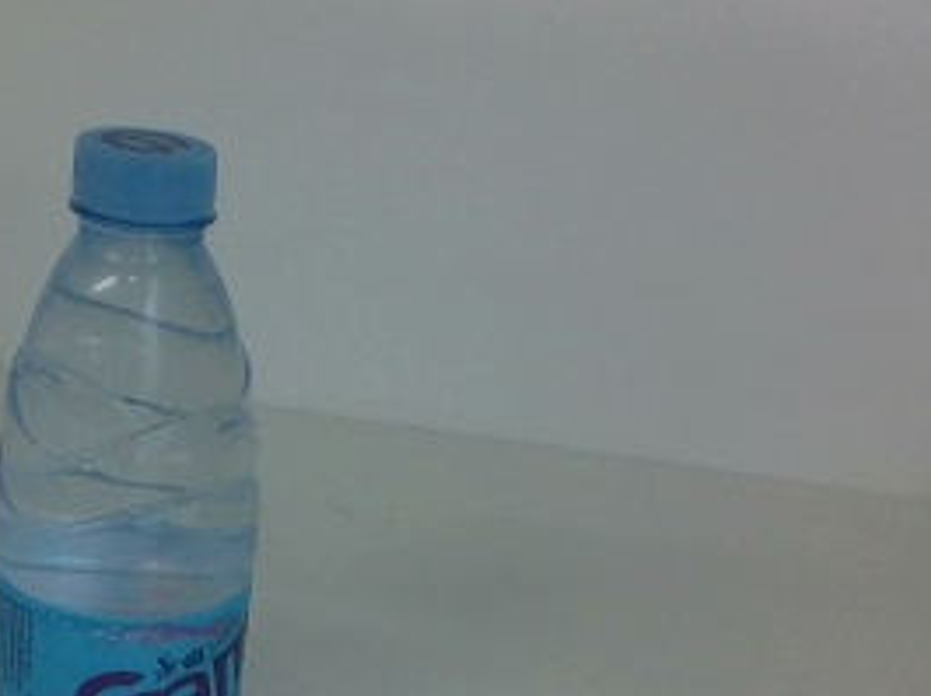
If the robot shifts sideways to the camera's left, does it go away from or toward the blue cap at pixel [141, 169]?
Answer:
Toward.
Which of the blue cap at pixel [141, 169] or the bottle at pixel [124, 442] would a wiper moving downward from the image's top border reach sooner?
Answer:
The blue cap.
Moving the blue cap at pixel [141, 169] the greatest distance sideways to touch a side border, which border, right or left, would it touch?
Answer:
Right.
